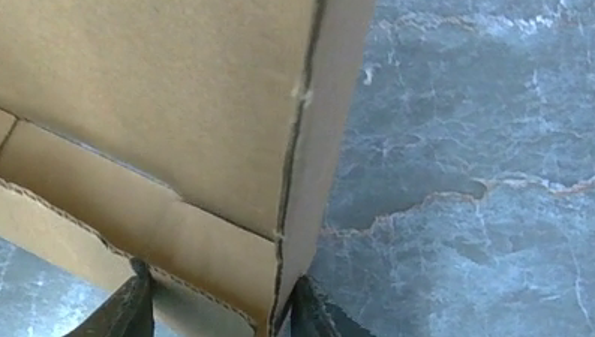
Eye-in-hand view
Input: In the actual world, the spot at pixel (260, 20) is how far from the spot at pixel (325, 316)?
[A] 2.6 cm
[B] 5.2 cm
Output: [B] 5.2 cm
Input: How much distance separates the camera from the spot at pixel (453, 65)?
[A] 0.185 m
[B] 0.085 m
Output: [A] 0.185 m
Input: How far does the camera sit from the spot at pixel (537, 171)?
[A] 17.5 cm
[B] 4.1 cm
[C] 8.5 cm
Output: [A] 17.5 cm
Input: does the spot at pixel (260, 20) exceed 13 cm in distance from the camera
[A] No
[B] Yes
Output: [A] No
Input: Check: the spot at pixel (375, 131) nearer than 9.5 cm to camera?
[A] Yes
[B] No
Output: [B] No
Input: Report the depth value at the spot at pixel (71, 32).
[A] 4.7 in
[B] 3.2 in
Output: [A] 4.7 in
